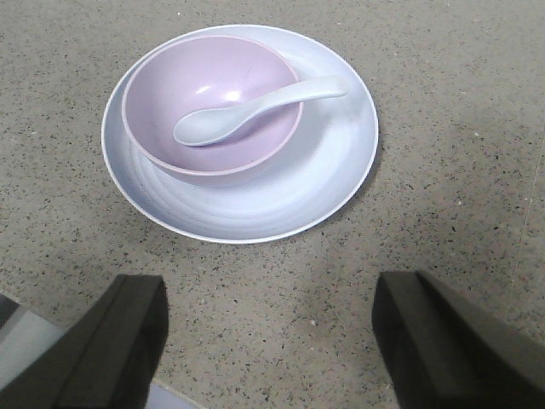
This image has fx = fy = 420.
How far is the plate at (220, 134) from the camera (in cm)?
33.9
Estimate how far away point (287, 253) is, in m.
0.320
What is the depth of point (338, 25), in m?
0.451
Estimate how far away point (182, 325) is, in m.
0.294
